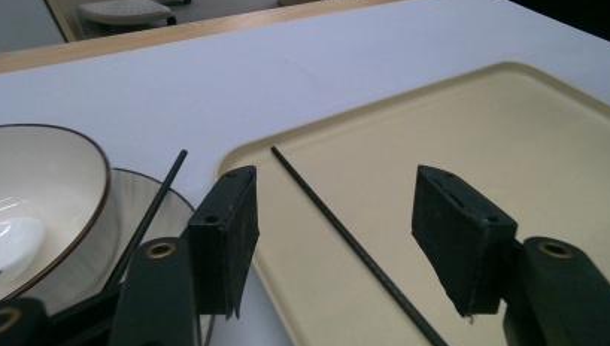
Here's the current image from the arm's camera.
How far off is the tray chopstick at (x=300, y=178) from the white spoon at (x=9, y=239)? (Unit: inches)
About 6.8 in.
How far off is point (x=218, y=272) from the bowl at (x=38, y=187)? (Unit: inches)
About 6.7 in.
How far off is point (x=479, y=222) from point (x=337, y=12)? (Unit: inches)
About 18.5 in.
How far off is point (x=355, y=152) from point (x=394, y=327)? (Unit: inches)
About 5.4 in.
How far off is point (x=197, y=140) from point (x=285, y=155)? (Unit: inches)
About 3.0 in.
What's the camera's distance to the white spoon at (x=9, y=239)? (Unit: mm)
171 mm.
